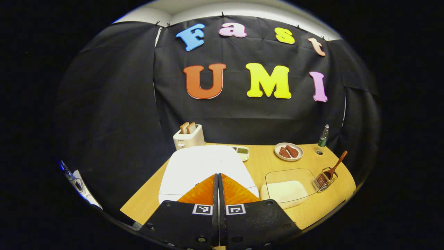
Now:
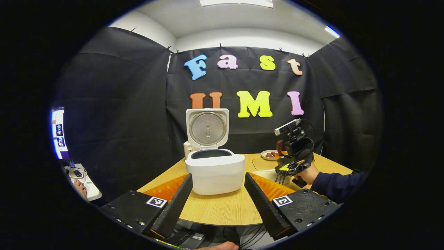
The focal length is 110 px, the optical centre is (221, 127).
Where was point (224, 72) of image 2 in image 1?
[228, 40]
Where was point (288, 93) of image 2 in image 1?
[310, 73]
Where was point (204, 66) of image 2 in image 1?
[202, 34]
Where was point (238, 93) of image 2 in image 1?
[247, 65]
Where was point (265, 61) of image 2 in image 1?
[282, 34]
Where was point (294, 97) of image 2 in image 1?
[317, 78]
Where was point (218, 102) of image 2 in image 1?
[221, 76]
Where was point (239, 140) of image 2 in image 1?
[248, 126]
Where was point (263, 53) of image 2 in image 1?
[278, 26]
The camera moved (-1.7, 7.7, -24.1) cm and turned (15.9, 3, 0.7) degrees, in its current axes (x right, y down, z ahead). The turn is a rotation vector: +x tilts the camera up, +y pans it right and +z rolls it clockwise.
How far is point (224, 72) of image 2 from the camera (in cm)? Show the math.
In image 1: (228, 40)
Lens distortion: too large to triangulate
Estimated depth ≈ 106.1 cm
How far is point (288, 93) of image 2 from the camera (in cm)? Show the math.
In image 1: (310, 73)
Lens distortion: too large to triangulate
Estimated depth ≈ 98.3 cm
